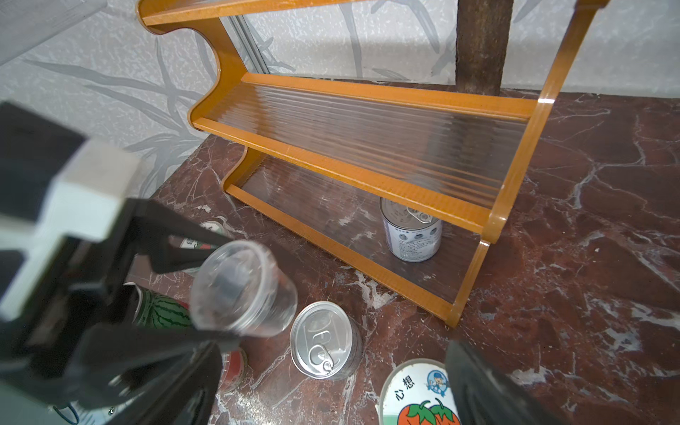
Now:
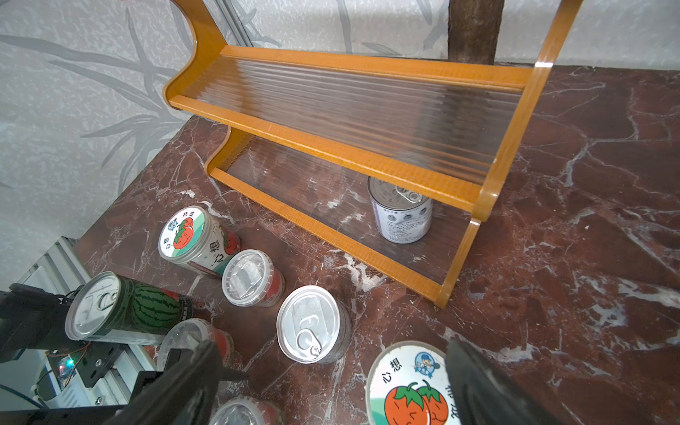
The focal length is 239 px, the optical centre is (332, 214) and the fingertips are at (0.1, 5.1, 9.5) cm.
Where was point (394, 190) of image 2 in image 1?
[405, 210]
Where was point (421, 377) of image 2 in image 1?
[434, 396]
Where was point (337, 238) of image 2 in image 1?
[348, 254]
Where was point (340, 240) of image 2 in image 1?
[351, 257]
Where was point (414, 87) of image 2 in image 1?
[422, 114]
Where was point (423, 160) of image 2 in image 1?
[432, 183]
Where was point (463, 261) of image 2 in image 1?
[473, 281]
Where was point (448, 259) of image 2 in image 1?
[459, 278]
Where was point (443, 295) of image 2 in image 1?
[454, 315]
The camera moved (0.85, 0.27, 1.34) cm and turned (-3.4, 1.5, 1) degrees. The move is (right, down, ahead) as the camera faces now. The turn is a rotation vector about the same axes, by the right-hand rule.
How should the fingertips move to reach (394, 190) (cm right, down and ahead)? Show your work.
Same point in image 1: (405, 210)
Lens distortion: small
Without the rotation = (405, 210) rotated by (3.4, -1.5, -1) degrees = (398, 195)
Disparity in y = 195 - 190 = 5 px, too small to triangulate
Depth by eye ≈ 26.5 cm
Right of the camera ≈ 6.9 cm
Down from the camera ≈ -2.5 cm
From the fingertips = (right, down, depth) - fingertips = (6.9, -2.5, 26.5) - (0.1, 5.1, 9.5) = (6.8, -7.6, 17.0) cm
Between the fingers? no
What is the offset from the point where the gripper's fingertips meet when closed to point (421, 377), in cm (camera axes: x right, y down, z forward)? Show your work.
Same point in image 1: (434, 396)
Lens distortion: small
Without the rotation = (434, 396) rotated by (3.4, -1.5, -1) degrees = (426, 371)
Disparity in y = 371 - 377 = -6 px, too small to triangulate
Depth by eye ≈ 19.4 cm
Right of the camera ≈ 7.3 cm
Down from the camera ≈ 12.4 cm
From the fingertips = (right, down, depth) - fingertips = (7.3, 12.4, 19.4) - (0.1, 5.1, 9.5) = (7.2, 7.3, 9.9) cm
Between the fingers? no
